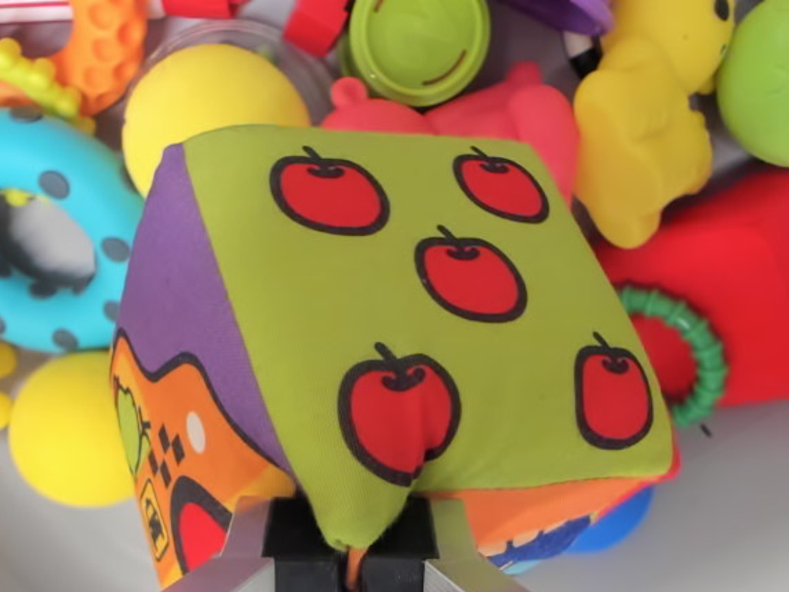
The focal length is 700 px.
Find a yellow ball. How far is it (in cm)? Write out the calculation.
Position in the image: (207, 86)
Edge pixels: (123, 139), (281, 71)
Apparent size = √((281 − 123)² + (139 − 71)²) = 172 px
True size ≈ 5.4 cm
Depth = focal length × true size / apparent size = 700 × 5.4 / 172 = 22.0 cm
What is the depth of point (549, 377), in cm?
11.8
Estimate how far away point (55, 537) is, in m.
0.321
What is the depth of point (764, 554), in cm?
25.9
